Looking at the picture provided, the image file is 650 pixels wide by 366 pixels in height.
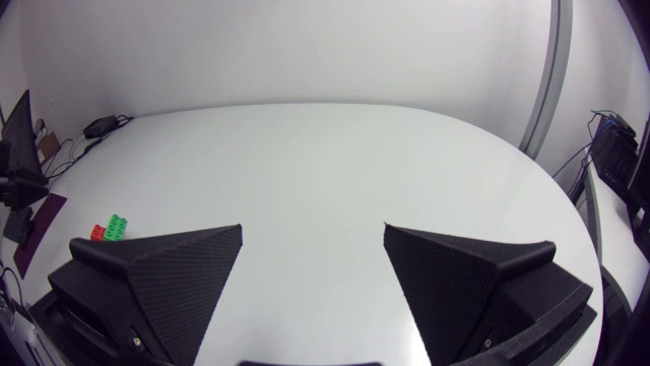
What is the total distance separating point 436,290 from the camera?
0.212 feet

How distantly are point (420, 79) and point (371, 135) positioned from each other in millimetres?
292

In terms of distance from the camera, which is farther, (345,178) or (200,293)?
(345,178)

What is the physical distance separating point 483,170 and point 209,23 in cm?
86.9

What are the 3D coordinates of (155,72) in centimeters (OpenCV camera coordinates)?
(-63.1, -38.7, 68.6)

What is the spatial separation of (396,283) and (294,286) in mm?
132

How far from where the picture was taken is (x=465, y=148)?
1.590 ft

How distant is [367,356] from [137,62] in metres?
1.118

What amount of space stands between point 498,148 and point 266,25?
29.29 inches

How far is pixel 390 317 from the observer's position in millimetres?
225

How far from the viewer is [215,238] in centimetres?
8.2

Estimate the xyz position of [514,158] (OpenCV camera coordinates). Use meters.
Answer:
(0.527, -0.035, 0.448)

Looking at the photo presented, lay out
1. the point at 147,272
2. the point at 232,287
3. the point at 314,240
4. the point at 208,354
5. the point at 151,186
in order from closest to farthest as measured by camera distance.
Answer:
the point at 147,272, the point at 208,354, the point at 232,287, the point at 314,240, the point at 151,186

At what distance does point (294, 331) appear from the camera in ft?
0.720

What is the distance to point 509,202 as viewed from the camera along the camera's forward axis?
339 millimetres

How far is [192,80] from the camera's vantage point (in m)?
0.710

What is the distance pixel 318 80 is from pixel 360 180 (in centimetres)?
40.3

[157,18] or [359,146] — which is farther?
[157,18]

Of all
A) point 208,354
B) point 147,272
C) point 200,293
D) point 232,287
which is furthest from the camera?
point 232,287

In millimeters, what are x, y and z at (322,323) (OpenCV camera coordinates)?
(7, 177, 227)

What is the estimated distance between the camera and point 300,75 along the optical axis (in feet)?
2.213

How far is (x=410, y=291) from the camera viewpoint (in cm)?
8.2

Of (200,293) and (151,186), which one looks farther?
(151,186)
